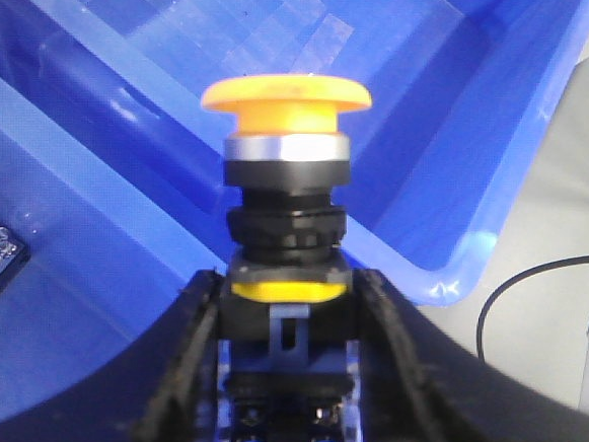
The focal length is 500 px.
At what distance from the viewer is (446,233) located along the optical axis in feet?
0.82

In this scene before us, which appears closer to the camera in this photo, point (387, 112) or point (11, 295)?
point (11, 295)

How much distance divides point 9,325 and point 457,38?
0.48 metres

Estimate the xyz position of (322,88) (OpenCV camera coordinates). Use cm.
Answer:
(0.6, -2.6, 9.7)

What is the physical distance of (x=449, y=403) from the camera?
0.214 ft

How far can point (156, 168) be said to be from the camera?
0.745 ft

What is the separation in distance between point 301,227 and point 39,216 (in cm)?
18.1

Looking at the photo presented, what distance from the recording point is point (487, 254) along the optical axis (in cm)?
22.8

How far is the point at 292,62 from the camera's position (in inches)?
17.28

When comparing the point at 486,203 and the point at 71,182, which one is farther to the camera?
the point at 486,203

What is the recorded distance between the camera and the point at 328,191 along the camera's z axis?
11.0 centimetres

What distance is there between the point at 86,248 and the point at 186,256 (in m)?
0.07

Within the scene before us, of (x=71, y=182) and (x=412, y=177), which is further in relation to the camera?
(x=412, y=177)

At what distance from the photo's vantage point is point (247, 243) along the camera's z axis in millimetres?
106

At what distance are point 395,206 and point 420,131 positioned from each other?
0.10m

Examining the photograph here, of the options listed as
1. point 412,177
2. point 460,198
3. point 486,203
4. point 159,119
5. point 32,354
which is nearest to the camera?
point 159,119

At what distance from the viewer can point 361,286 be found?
109 mm

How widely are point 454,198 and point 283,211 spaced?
198 mm

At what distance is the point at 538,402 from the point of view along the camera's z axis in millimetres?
66

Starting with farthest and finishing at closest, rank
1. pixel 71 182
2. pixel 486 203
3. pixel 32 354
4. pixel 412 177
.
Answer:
pixel 412 177 → pixel 32 354 → pixel 486 203 → pixel 71 182

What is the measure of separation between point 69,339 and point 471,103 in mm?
351

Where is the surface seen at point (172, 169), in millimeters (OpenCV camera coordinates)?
(-55, -23, 221)

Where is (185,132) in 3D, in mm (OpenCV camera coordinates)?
(-46, -37, 205)
